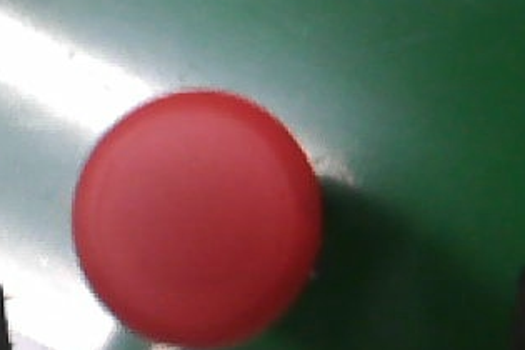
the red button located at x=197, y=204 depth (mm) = 104
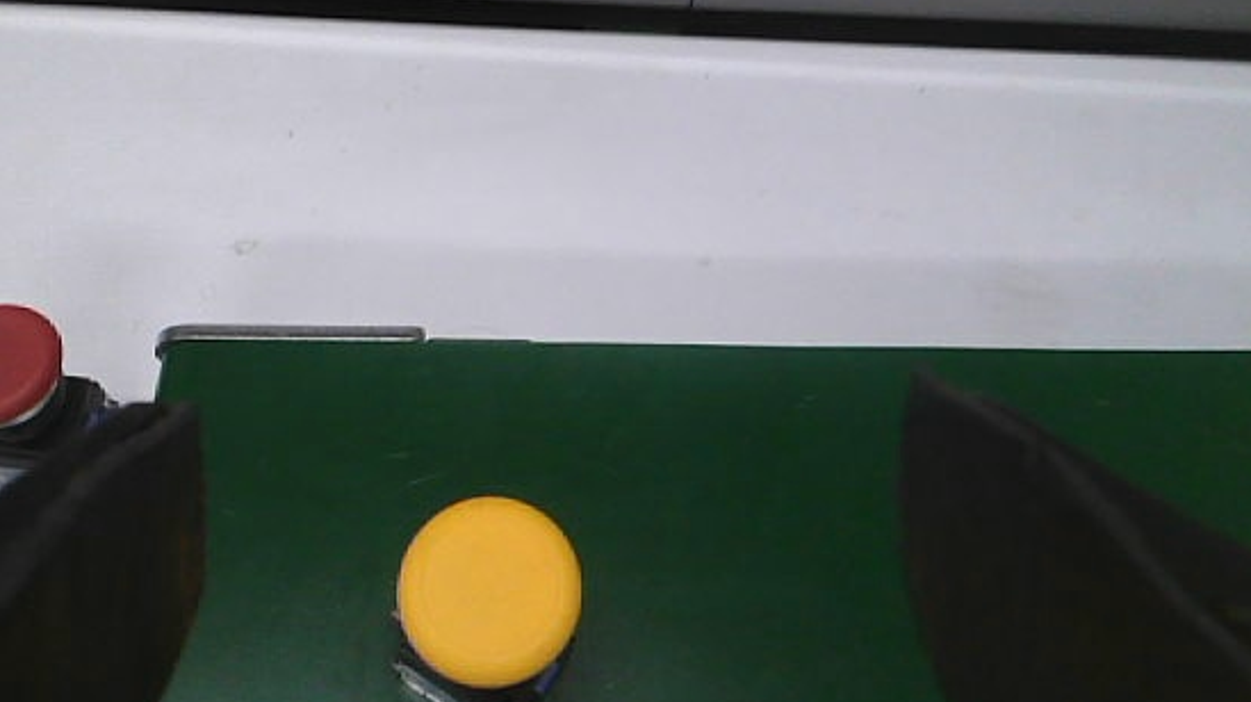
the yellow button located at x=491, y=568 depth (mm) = 237
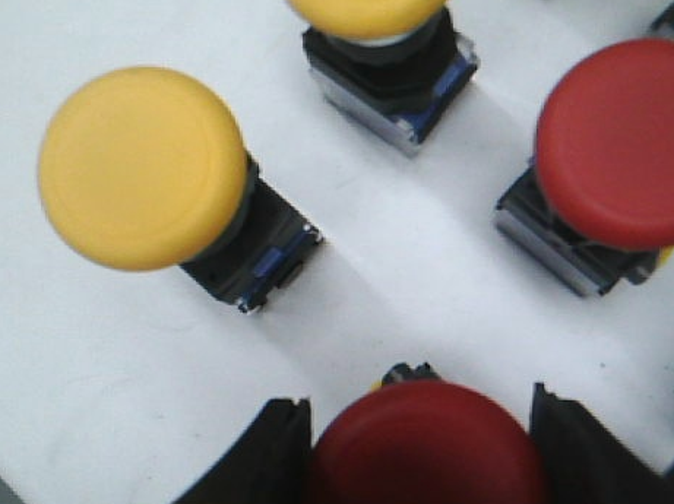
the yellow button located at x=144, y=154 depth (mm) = 131
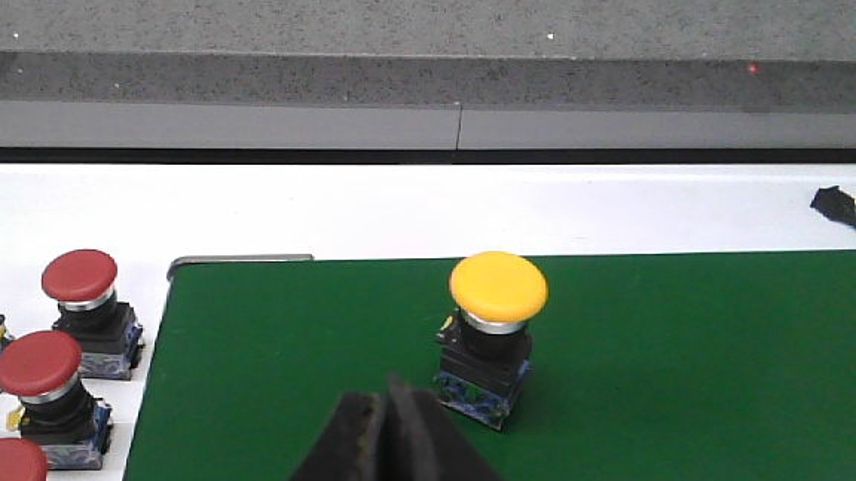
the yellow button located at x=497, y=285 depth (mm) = 290
